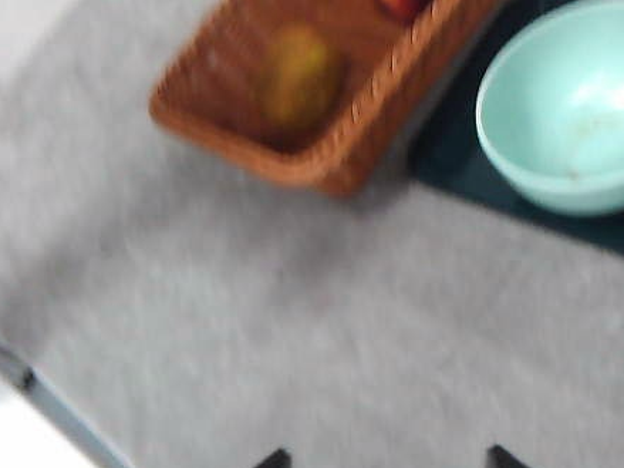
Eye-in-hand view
- Teleop here, how wide is the ochre-brown fruit so I can set the jaws? Answer in centimeters. Reply in plain English.
- Somewhere near 5.4 centimetres.
- Estimate depth: the ochre-brown fruit. Answer in centimeters. Reply in plain English.
- Maybe 43.4 centimetres.
- How far back from the lens is the bowl? Answer in centimeters. Reply in plain English.
- Around 38.5 centimetres.
- Give the depth of the wicker basket relative to the camera. Answer in centimeters. Reply in plain English.
- It's 37.7 centimetres away.
